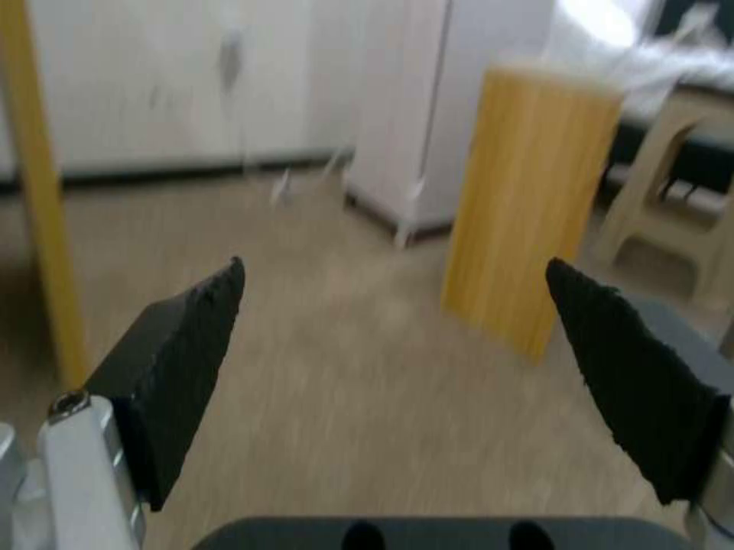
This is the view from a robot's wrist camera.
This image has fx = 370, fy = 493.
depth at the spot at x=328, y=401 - 58 cm.
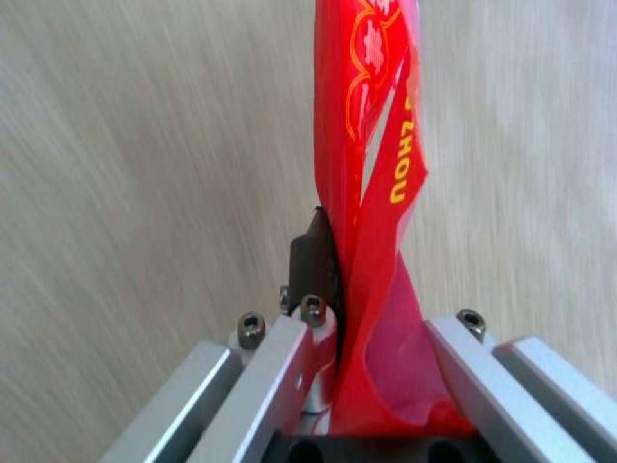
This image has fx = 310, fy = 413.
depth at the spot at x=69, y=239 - 17 cm.
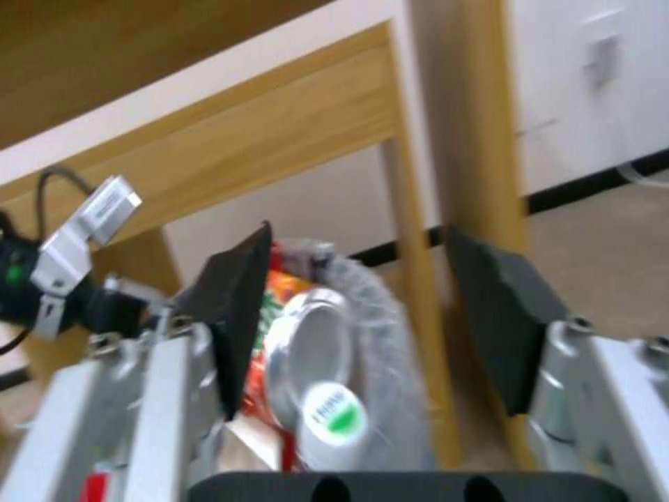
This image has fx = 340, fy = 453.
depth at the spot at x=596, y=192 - 102 cm.
